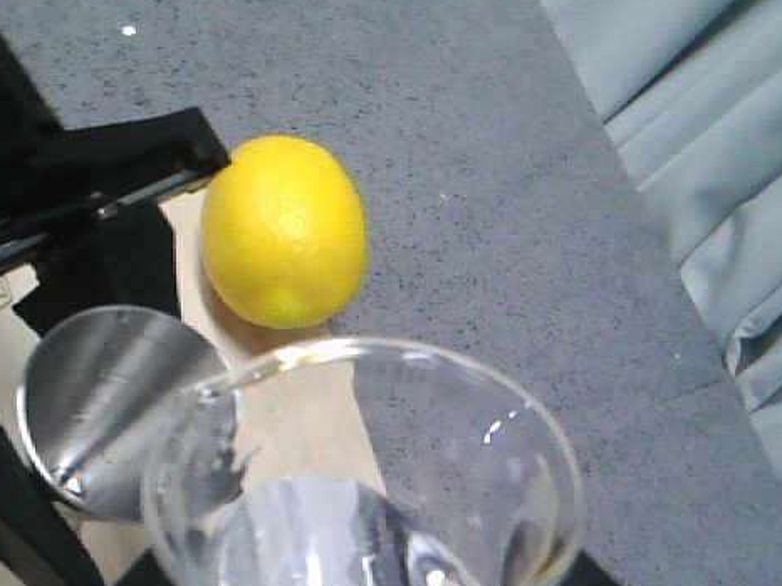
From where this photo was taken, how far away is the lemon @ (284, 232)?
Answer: 29.4 centimetres.
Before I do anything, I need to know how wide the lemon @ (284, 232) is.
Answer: 6.3 centimetres.
